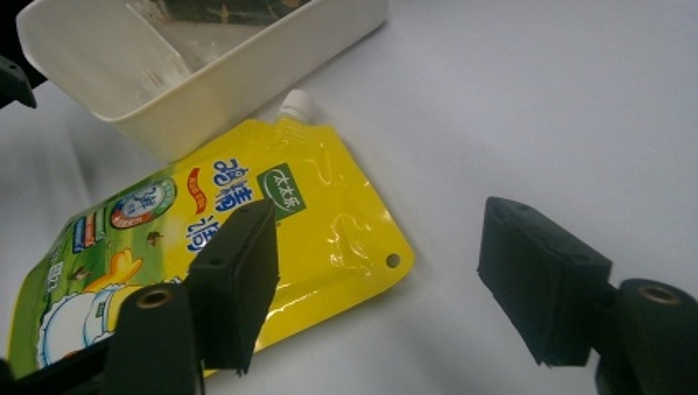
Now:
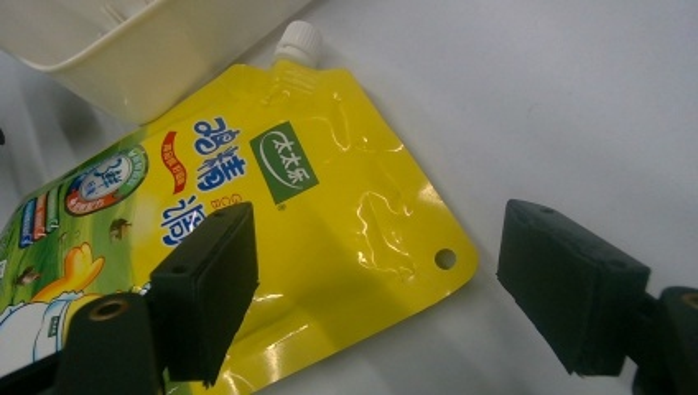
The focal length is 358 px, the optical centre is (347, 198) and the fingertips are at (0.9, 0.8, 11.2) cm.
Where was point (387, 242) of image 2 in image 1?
[352, 249]
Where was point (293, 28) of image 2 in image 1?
[293, 95]
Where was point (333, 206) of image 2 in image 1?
[315, 223]
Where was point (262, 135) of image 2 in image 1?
[266, 172]
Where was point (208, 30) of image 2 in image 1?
[229, 94]
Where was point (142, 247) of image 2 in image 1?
[171, 252]
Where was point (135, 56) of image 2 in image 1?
[175, 112]
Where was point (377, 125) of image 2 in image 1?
[351, 167]
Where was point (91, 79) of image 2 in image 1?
[139, 128]
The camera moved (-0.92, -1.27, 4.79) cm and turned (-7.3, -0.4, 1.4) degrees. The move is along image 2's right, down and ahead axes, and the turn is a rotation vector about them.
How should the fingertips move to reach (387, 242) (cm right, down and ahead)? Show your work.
Same point in image 1: (352, 249)
Lens distortion: small
Corrected for the turn = (352, 249) rotated by (7.3, 0.4, -1.4) degrees = (355, 203)
Disparity in y = 203 − 242 = -39 px
Pixels from centre = 203 − 198 = 5 px
Depth = (focal length × move down − pixels from centre × move ahead) ÷ disparity = (358 × (-1.27) − 5 × 4.79) ÷ (-39) = (-454.66 − 23.95) ÷ (-39) = -478.61 ÷ (-39) = 12.3 cm
Right of the camera = (x − centre x) × depth ÷ focal length = (387 − 347) × 12.3 ÷ 358 = 1.4 cm
Down from the camera = (y − centre y) × depth ÷ focal length = (242 − 198) × 12.3 ÷ 358 = 1.5 cm
From the fingertips = (right, down, depth) − fingertips = (1.4, 1.5, 12.3) − (0.9, 0.8, 11.2) = (0.5, 0.7, 1.1) cm
Would the fingertips close on that exact spot? maybe
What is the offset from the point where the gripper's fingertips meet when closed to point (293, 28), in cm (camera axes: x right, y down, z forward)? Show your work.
Same point in image 1: (293, 95)
Lens distortion: small
Corrected for the turn = (293, 95) rotated by (7.3, 0.4, -1.4) degrees = (290, 45)
Disparity in y = 45 − 28 = 17 px
Pixels from centre = 45 − 198 = -153 px
Depth = (focal length × move down − pixels from centre × move ahead) ÷ disparity = (358 × (-1.27) − (-153) × 4.79) ÷ 17 = (-454.66 − (-732.87)) ÷ 17 = 278.21 ÷ 17 = 16.4 cm
Right of the camera = (x − centre x) × depth ÷ focal length = (293 − 347) × 16.4 ÷ 358 = -2.5 cm
Down from the camera = (y − centre y) × depth ÷ focal length = (28 − 198) × 16.4 ÷ 358 = -7.8 cm
From the fingertips = (right, down, depth) − fingertips = (-2.5, -7.8, 16.4) − (0.9, 0.8, 11.2) = (-3.4, -8.6, 5.2) cm
Would the fingertips close on that exact spot? no
